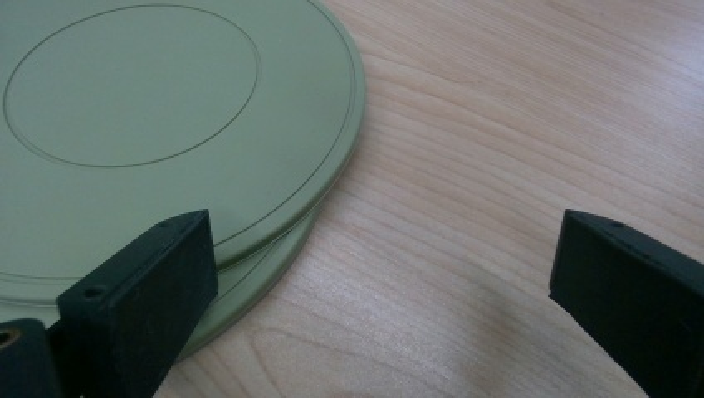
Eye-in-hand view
Q: Quick one: depth of the spot at pixel (548,184) (meters)? Answer in a sentence.
A: The camera sees the spot at pixel (548,184) at a depth of 0.136 m.
Q: which of the top plate at pixel (166,125) and the spot at pixel (613,130) does the camera see from farther away
Answer in a sentence.
A: Of the pair the top plate at pixel (166,125) and the spot at pixel (613,130), the one farther out is the spot at pixel (613,130).
Q: I want to know how far the spot at pixel (382,382) is from the camera. (Unit: meters) Answer in a sentence.
A: The distance between the lens and the spot at pixel (382,382) is 0.099 m.
Q: Distance, the spot at pixel (598,133) to the top plate at pixel (166,125) (meters)? Answer in a sentence.
A: The Euclidean distance from the spot at pixel (598,133) to the top plate at pixel (166,125) measures 0.165 m.
Q: Distance from camera: which is greater, the spot at pixel (170,173) or the spot at pixel (203,57)? Answer in a sentence.
A: Between the spot at pixel (170,173) and the spot at pixel (203,57), the one lying at greater depth is the spot at pixel (203,57).
Q: Estimate the camera's range to the spot at pixel (598,133). (Unit: meters) Tell me briefly.
A: The spot at pixel (598,133) sits 0.152 m from the camera.
Q: what is distance between the spot at pixel (382,382) and the spot at pixel (203,57)
(Unit: meters) Answer in a sentence.
A: The straight-line distance between the spot at pixel (382,382) and the spot at pixel (203,57) is 0.120 m.
Q: How far is it from the spot at pixel (430,188) over to the spot at pixel (613,130) (meters)? Answer in a sentence.
A: The estimated distance from the spot at pixel (613,130) to the spot at pixel (430,188) is 0.090 m.
